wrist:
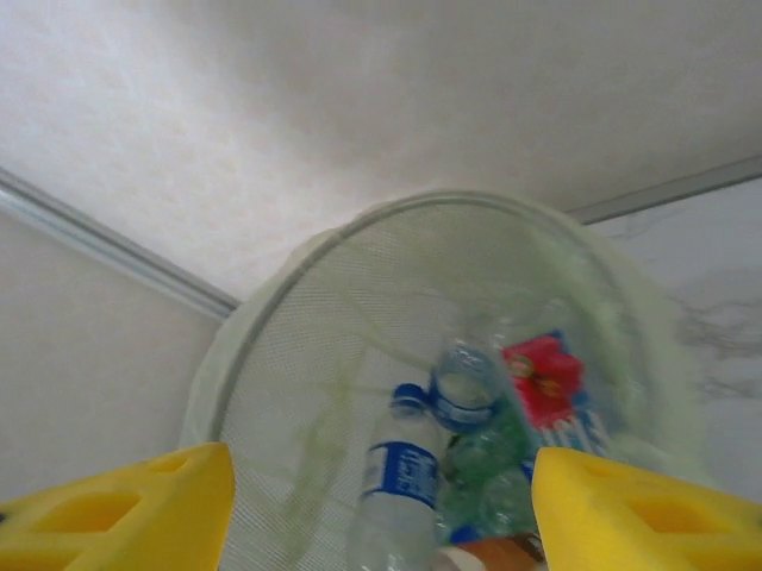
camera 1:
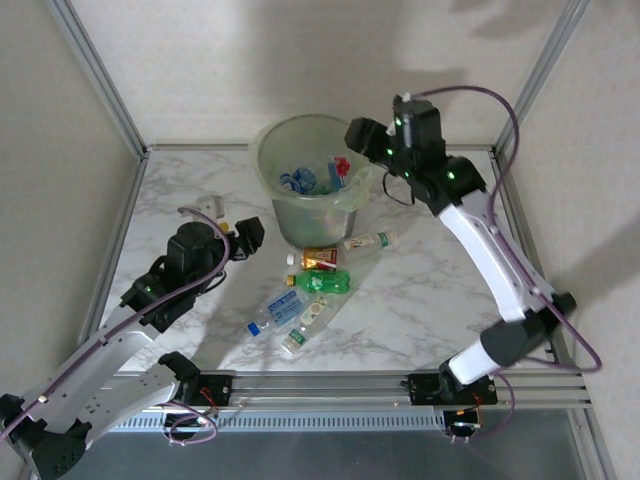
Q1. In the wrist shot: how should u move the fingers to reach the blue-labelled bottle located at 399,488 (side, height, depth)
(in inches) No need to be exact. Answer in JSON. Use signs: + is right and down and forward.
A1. {"right_in": 0, "down_in": 7, "forward_in": 7}

